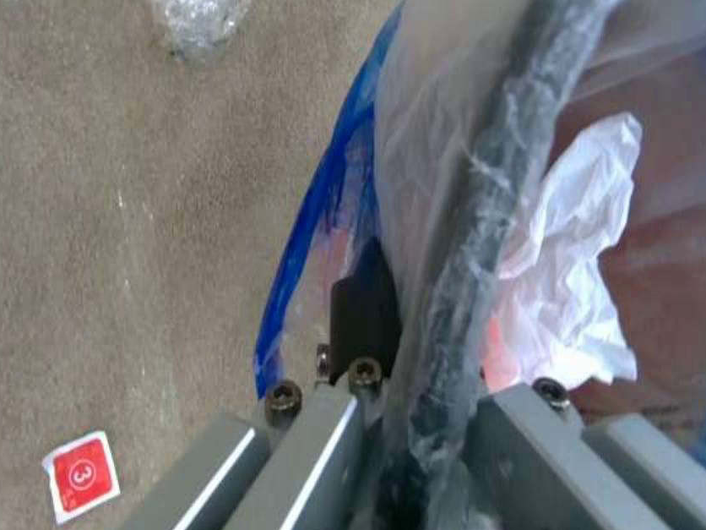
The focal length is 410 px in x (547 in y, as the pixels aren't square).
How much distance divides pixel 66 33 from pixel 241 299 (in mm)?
228

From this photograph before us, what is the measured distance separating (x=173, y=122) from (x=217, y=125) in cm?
3.9

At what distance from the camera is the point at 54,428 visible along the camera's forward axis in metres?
0.349

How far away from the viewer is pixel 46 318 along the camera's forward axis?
0.345 metres

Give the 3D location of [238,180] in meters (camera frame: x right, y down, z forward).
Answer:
(-0.111, -0.061, 0.399)

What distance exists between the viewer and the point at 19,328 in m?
0.339

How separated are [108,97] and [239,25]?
12.8 centimetres

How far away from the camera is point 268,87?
0.406m

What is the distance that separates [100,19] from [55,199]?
0.124 m

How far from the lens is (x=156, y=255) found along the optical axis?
1.230 ft

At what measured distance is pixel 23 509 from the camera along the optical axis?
1.124 feet

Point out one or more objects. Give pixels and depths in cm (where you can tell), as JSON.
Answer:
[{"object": "small red-and-white label", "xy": [81, 475], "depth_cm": 35.6}, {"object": "white tissue", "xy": [567, 263]}]

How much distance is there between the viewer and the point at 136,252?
369 mm

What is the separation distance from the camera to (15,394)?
0.339 metres

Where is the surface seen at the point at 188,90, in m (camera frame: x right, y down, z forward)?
(-0.153, -0.121, 0.380)
